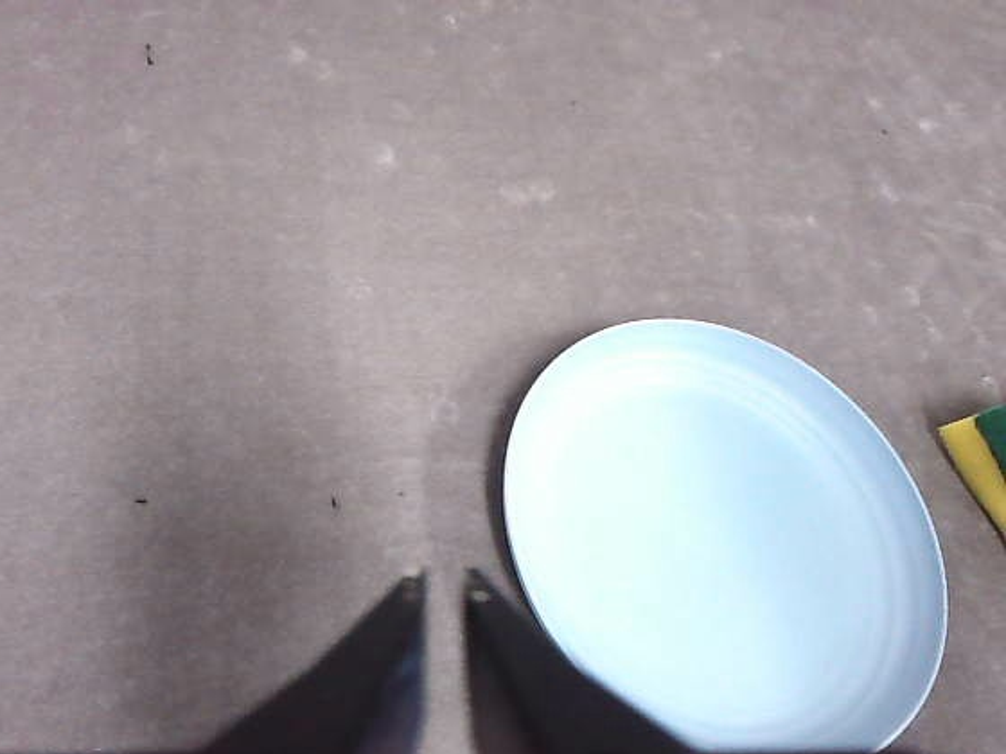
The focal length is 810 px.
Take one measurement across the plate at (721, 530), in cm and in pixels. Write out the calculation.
Actual size ≈ 20.0 cm
Edges: (524, 401), (933, 680)
Apparent size = √((933 - 524)² + (680 - 401)²) = 495 px
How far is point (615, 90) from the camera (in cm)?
50.2
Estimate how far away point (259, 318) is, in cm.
36.5
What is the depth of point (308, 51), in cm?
45.4
